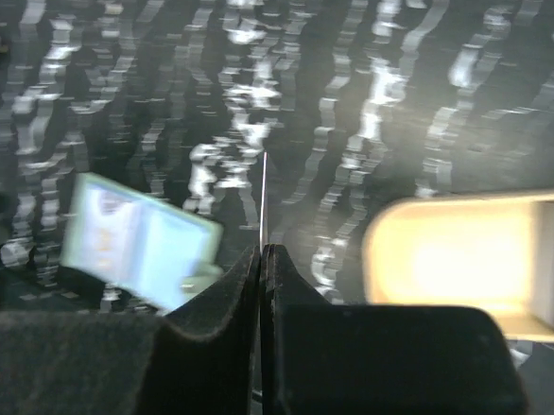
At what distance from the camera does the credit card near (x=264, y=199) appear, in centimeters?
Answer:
Around 33.7 centimeters.
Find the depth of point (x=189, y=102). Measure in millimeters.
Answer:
343 millimeters from the camera.
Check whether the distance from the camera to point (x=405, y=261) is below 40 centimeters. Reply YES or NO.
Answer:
YES.
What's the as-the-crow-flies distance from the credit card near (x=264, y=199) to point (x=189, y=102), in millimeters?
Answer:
~113 millimeters
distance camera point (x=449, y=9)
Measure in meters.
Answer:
Roughly 0.276 meters from the viewpoint.
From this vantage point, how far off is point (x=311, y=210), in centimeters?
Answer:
Depth: 32.7 centimeters.
